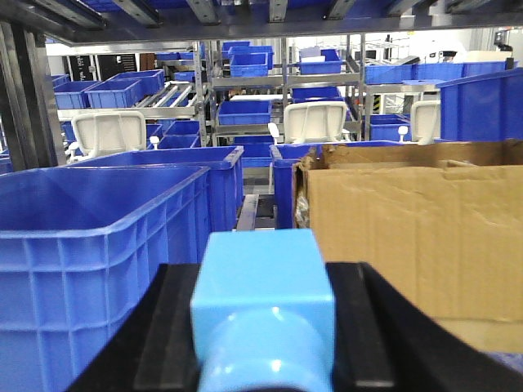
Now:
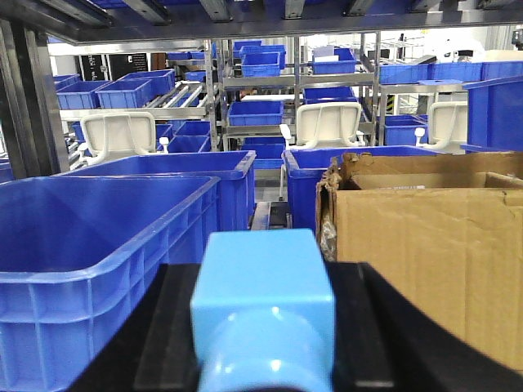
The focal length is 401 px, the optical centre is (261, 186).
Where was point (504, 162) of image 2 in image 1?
[463, 151]
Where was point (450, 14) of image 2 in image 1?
[422, 18]
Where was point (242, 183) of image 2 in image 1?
[230, 173]
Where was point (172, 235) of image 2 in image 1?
[169, 213]
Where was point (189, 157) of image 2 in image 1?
[181, 152]
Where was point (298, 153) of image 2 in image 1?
[284, 148]
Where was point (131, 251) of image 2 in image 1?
[137, 218]
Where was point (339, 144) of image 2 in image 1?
[324, 142]
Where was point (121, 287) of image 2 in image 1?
[129, 247]
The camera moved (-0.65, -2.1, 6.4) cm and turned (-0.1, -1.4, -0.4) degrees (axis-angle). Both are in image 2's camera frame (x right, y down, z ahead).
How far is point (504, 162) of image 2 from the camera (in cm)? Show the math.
Match in image 1: (463, 151)
Lens distortion: small
Corrected for the turn = (463, 151) rotated by (0.1, 1.4, 0.4) degrees = (476, 151)
Disparity in x = 476 - 504 = -28 px
Pixels from centre = 476 - 261 = 215 px
Depth = (focal length * move right - pixels from centre * move ahead) / disparity = (401 * (-0.65) - 215 * 6.4) / (-28) = (-260.65 - 1376) / (-28) = -1636.65 / (-28) = 58.5 cm
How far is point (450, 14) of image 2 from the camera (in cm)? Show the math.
Match in image 1: (422, 18)
Lens distortion: small
Corrected for the turn = (422, 18) rotated by (0.1, 1.4, 0.4) degrees = (435, 17)
Disparity in x = 435 - 450 = -15 px
Pixels from centre = 435 - 261 = 174 px
Depth = (focal length * move right - pixels from centre * move ahead) / disparity = (401 * (-0.65) - 174 * 6.4) / (-15) = (-260.65 - 1113.6) / (-15) = -1374.25 / (-15) = 91.6 cm
